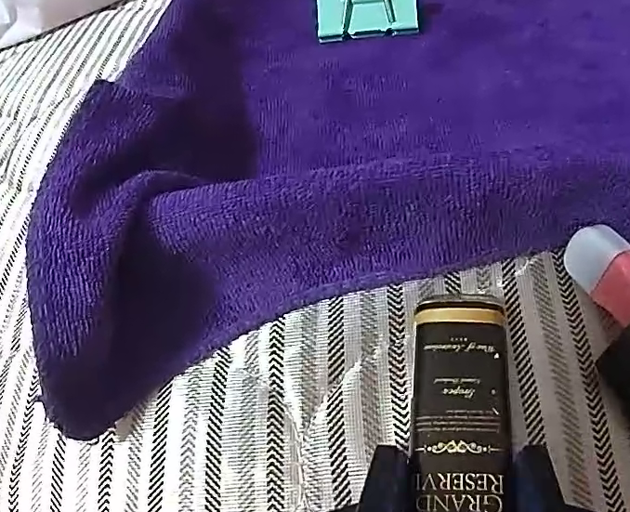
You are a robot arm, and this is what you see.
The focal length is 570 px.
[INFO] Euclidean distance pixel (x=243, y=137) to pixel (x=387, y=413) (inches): 4
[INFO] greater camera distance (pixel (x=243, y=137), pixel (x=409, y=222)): pixel (x=243, y=137)
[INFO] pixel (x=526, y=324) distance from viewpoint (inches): 5
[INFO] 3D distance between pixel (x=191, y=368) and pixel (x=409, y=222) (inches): 3
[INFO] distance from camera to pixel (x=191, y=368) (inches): 6
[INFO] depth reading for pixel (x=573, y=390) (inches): 5
